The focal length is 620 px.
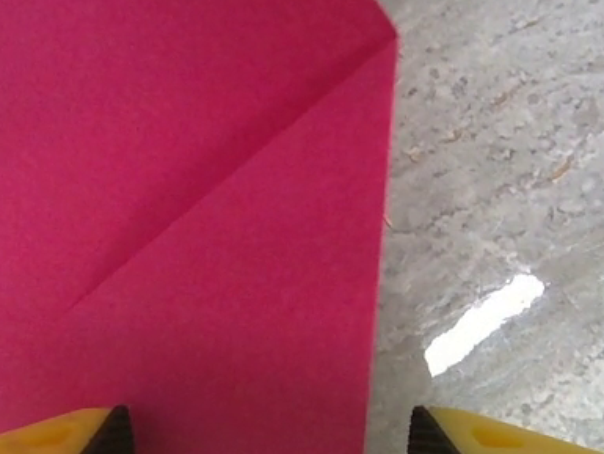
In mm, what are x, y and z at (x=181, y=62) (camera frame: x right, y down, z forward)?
(-20, -27, 98)

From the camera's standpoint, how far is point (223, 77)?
0.10 m

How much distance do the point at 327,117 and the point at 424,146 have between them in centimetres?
1.8

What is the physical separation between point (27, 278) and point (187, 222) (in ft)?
0.09

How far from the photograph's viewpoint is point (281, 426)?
10.5 centimetres

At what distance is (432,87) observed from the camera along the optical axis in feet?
0.35

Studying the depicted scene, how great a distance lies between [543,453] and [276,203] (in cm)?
5.3

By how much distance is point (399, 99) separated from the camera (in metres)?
0.11

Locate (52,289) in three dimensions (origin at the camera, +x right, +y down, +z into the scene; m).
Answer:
(-0.041, 0.010, 0.098)

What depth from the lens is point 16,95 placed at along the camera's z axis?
0.10 m

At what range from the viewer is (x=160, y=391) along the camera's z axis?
102 millimetres

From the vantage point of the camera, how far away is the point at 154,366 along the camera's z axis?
0.10 metres

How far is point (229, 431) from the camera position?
0.10 meters

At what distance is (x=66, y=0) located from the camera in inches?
3.72

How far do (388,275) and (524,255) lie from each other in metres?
0.03

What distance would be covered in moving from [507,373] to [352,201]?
0.04 m

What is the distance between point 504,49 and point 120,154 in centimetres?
6.9

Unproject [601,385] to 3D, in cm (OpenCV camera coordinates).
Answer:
(5.5, 2.9, 11.7)
